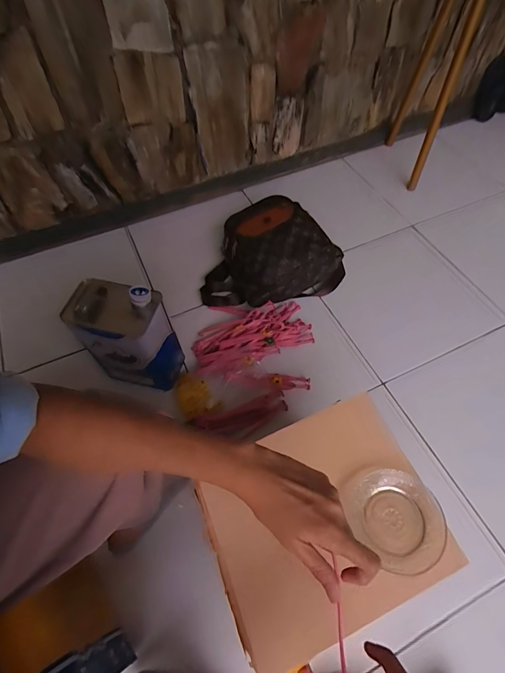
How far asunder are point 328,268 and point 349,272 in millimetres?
108

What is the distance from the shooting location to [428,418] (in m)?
0.811

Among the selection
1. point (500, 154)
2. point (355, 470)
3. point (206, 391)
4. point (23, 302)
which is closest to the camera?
point (355, 470)

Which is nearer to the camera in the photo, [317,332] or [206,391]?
[206,391]

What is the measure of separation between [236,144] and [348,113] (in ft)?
1.245

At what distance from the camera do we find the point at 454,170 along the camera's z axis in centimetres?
117.9

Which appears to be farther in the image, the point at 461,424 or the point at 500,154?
the point at 500,154

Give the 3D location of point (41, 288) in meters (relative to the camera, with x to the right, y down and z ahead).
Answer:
(-0.635, -0.144, 1.063)

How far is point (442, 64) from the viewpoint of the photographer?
3.606 feet

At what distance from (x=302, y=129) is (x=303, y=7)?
287 mm

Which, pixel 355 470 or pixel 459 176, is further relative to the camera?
pixel 459 176

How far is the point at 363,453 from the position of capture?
48.7 centimetres

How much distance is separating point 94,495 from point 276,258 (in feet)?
2.008

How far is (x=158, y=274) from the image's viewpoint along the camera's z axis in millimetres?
1123

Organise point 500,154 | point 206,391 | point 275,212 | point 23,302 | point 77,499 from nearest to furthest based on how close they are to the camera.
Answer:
point 77,499 → point 206,391 → point 275,212 → point 23,302 → point 500,154

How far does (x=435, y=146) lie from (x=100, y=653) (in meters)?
1.546

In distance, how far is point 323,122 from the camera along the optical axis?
1102mm

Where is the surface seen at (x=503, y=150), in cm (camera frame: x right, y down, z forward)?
(86.8, -64.2, 121.9)

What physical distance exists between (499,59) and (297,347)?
1244mm

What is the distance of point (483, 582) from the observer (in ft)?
1.977

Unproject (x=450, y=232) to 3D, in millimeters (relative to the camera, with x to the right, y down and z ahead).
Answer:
(613, -322, 1091)

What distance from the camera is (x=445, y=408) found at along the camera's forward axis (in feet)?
2.686

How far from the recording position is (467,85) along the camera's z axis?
1226 mm
